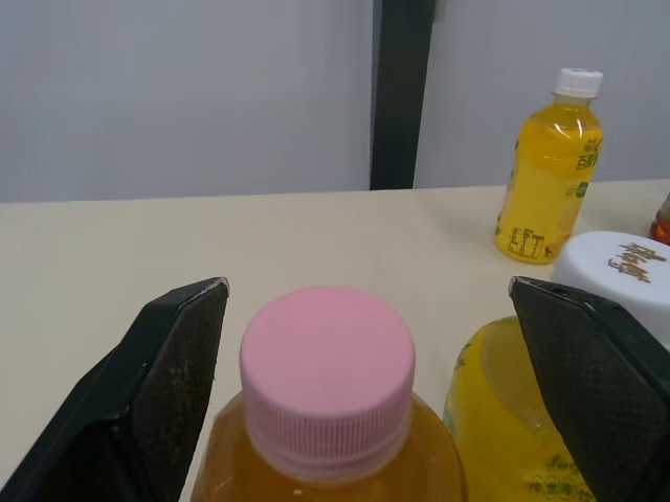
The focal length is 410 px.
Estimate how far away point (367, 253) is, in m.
0.38
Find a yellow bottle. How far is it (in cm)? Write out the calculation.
Position in the image: (559, 141)
Opposite edges: (529, 262), (577, 69)
Apparent size = √((577 - 529)² + (262 - 69)²) = 199 px
Physical size ≈ 15.6 cm
Distance from the camera = focal length · physical size / apparent size = 410 · 15.6 / 199 = 32.1 cm
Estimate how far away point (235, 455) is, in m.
0.08
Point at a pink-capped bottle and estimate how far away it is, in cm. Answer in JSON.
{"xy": [327, 424], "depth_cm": 6.3}
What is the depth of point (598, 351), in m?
0.07
